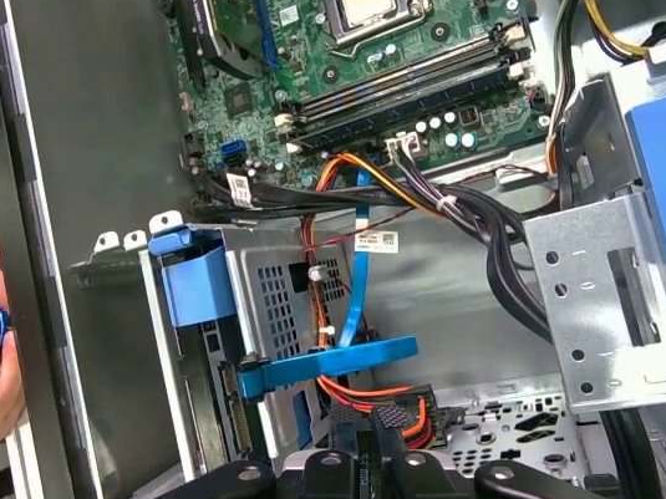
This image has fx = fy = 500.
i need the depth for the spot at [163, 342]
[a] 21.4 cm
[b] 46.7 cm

a

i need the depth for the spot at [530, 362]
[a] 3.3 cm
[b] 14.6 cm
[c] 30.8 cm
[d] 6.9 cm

c

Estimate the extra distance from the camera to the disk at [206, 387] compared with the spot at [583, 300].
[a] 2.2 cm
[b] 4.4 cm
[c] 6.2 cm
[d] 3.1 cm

c

